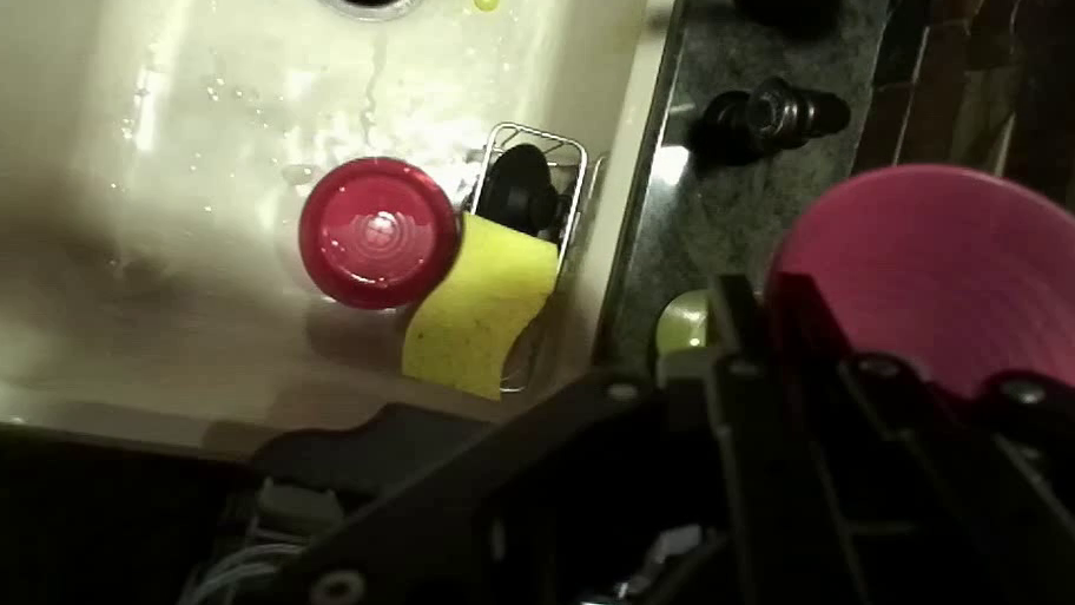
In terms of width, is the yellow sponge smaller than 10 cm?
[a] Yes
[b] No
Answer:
a
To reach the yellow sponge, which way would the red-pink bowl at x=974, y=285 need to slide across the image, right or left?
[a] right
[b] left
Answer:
b
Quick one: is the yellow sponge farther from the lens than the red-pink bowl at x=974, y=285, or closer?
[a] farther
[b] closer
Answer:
a
